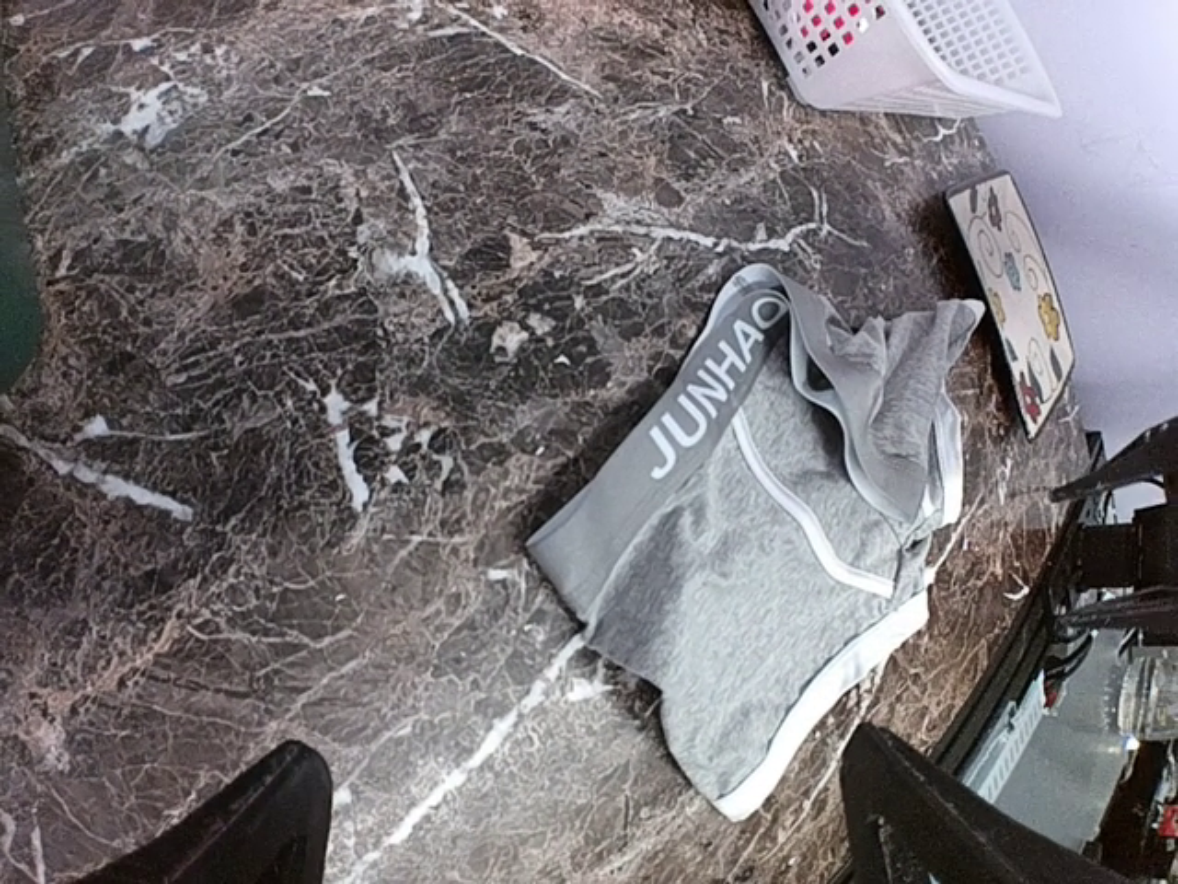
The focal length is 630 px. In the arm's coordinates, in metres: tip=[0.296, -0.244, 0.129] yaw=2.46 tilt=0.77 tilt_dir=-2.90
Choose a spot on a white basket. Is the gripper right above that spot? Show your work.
White basket: at (902, 56)
Spot straight below the gripper: (405, 666)
Offset right in the image ≈ 0.203 m
Offset up in the image ≈ 0.273 m
Image right, in the arm's axes = (cos(yaw), sin(yaw)) = (cos(2.46), sin(2.46)) = (-0.777, 0.630)
Image up, in the arm's axes = (-sin(yaw), cos(yaw)) = (-0.630, -0.777)
Move = offset right × image right + offset up × image up = 0.203 × (-0.777, 0.630) + 0.273 × (-0.630, -0.777) = (-0.330, -0.084) m
New position = tip + move = (0.296, -0.244) + (-0.330, -0.084) = (-0.034, -0.328) m
Length of the move = √((-0.330)² + (-0.084)²) = 0.341 m
Lined up (within 0.02 m)? 0.341 ≥ 0.02, so no
